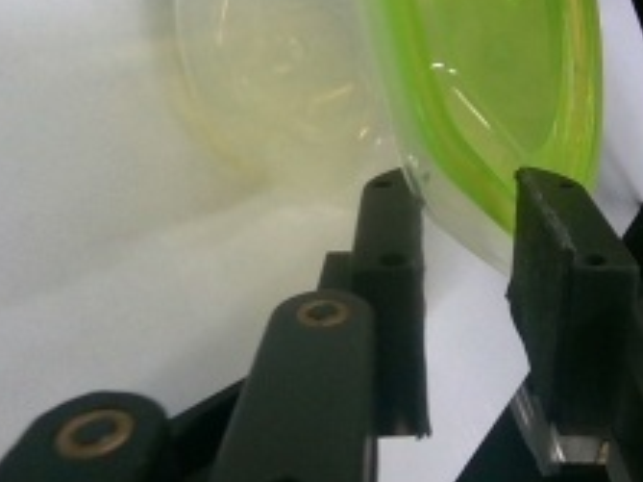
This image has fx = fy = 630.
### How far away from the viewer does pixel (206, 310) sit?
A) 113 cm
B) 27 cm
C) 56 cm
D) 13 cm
D) 13 cm

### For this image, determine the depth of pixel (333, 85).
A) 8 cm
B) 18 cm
B) 18 cm

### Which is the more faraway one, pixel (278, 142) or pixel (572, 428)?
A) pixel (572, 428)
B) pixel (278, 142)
B) pixel (278, 142)

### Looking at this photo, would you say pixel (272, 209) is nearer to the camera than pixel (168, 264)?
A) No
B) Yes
A) No

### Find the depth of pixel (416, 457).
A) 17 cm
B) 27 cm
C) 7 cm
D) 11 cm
A) 17 cm

